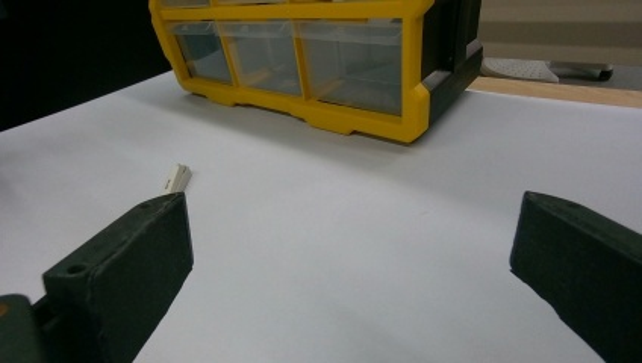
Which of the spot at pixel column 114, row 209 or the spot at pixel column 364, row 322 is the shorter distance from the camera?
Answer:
The spot at pixel column 364, row 322.
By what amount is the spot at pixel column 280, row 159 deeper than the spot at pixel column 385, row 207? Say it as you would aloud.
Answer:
Three inches.
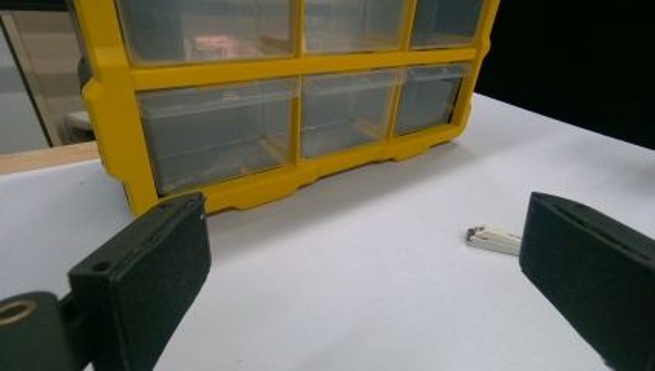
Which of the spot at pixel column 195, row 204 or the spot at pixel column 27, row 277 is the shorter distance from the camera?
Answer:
The spot at pixel column 195, row 204.
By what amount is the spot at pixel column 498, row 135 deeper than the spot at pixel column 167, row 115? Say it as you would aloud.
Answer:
Eleven inches.
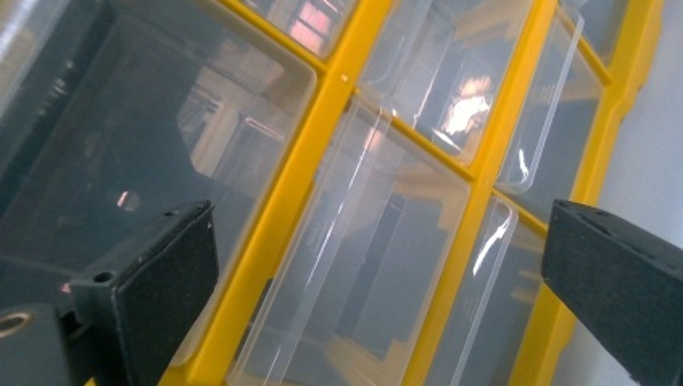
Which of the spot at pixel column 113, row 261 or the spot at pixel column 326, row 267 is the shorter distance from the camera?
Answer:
The spot at pixel column 113, row 261.
